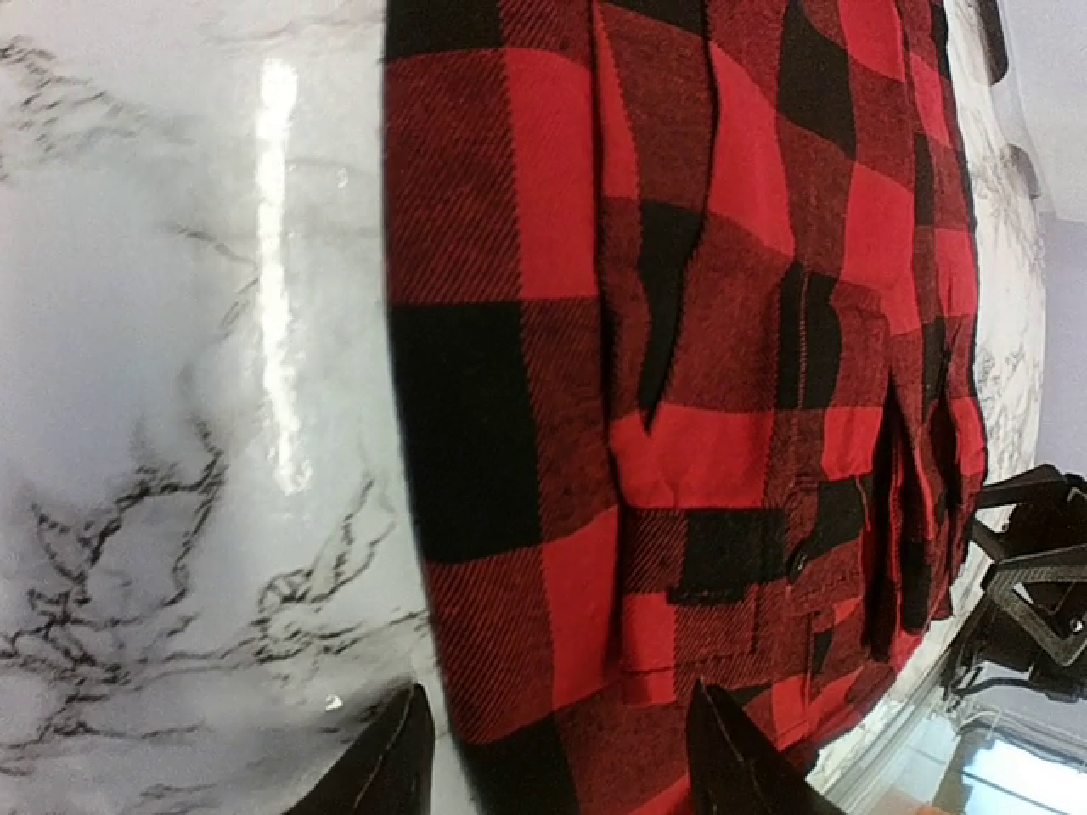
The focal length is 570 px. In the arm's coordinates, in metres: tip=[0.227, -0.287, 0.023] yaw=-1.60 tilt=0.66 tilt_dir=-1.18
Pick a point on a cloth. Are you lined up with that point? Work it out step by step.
Cloth: at (685, 264)
Going straight down, the gripper lands at: (535, 695)
Offset right in the picture ~ 0.035 m
Offset up in the picture ~ 0.079 m
Picture right, in the arm's axes = (cos(yaw), sin(yaw)) = (cos(-1.60), sin(-1.60)) = (-0.029, -1.000)
Picture up, in the arm's axes = (-sin(yaw), cos(yaw)) = (1.000, -0.029)
Move = offset right * picture right + offset up * picture up = 0.035 * (-0.029, -1.000) + 0.079 * (1.000, -0.029) = (0.078, -0.037) m
Target = tip + move = (0.227, -0.287) + (0.078, -0.037) = (0.305, -0.324) m
Length of the move = sqrt(0.078**2 + (-0.037)**2) = 0.086 m
Lined up (within 0.02 m)? 0.086 >= 0.02, so no
